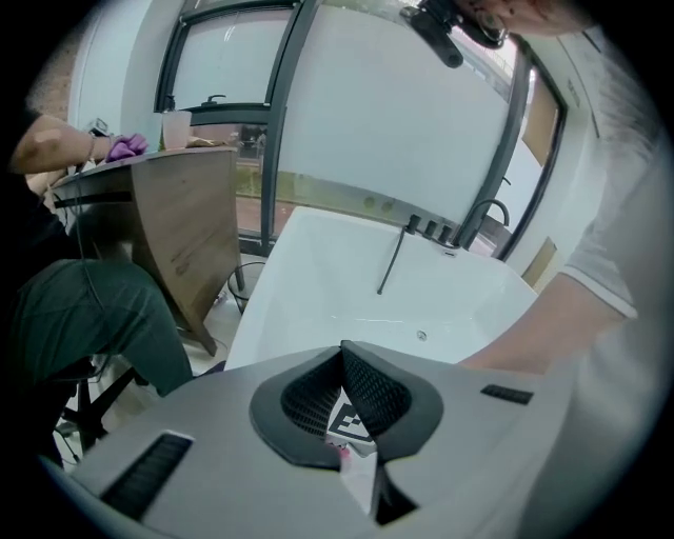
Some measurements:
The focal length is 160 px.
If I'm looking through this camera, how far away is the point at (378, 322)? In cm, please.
Estimated at 71.5 cm.
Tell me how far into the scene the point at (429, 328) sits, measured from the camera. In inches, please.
About 29.2 in.
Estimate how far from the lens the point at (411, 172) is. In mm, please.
The depth is 772 mm.
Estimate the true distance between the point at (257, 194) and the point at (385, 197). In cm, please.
About 76.2 cm, straight-line.
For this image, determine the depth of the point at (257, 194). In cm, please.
It's about 83.4 cm away.
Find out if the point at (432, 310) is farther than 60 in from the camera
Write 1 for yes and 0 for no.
0
